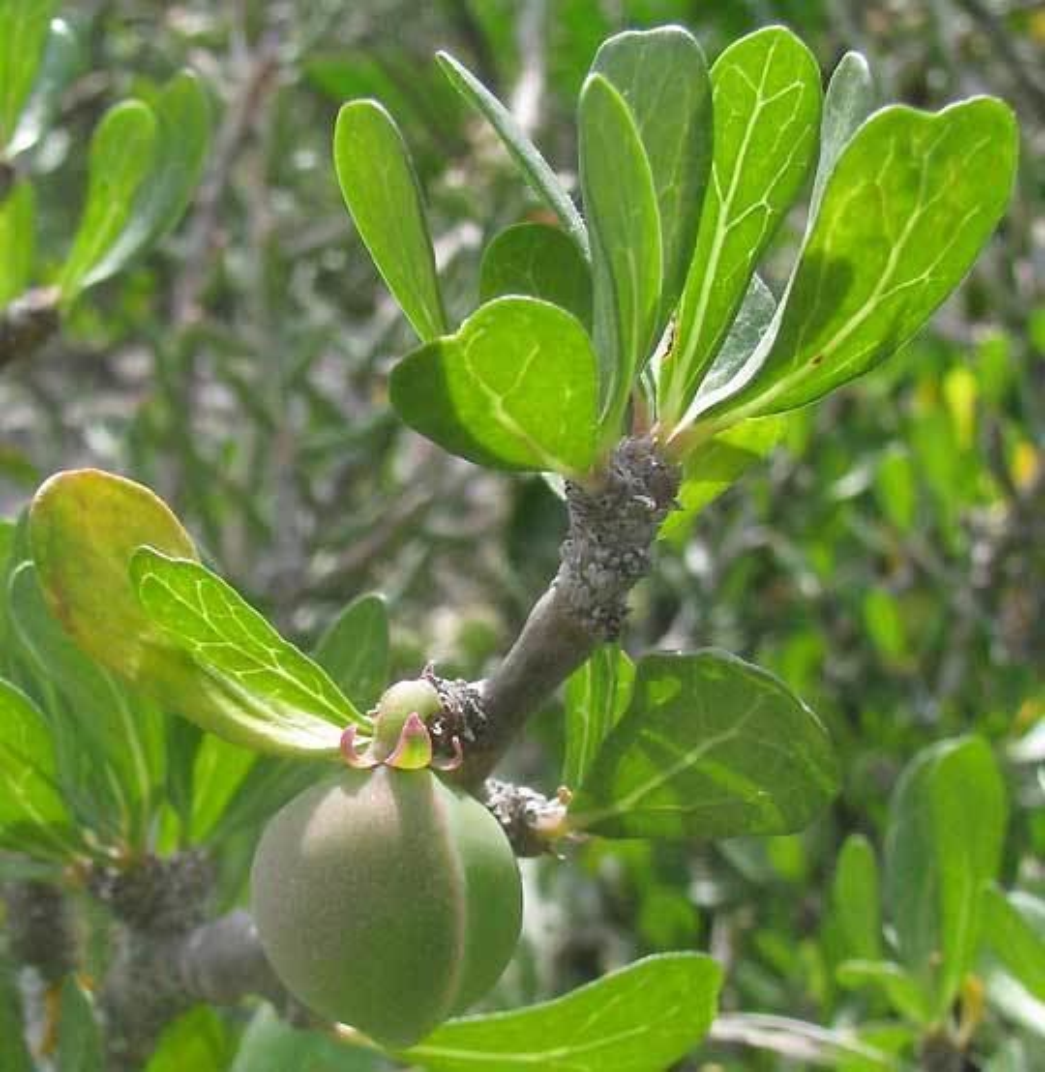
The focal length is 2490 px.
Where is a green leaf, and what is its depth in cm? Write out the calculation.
Pixel: (742, 194)
Endpoints: (676, 422), (788, 31)
Size in pixels = √((788 − 676)² + (422 − 31)²) = 407 px
True size ≈ 1.9 cm
Depth = focal length × true size / size in pixels = 2490 × 1.9 / 407 = 11.6 cm
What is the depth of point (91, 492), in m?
0.115
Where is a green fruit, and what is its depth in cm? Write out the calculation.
Pixel: (386, 900)
Endpoints: (297, 798), (475, 1001)
Size in pixels = √((475 − 297)² + (1001 − 798)²) = 270 px
True size ≈ 1.2 cm
Depth = focal length × true size / size in pixels = 2490 × 1.2 / 270 = 11.1 cm
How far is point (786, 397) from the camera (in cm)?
11.3
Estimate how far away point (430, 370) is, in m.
0.106
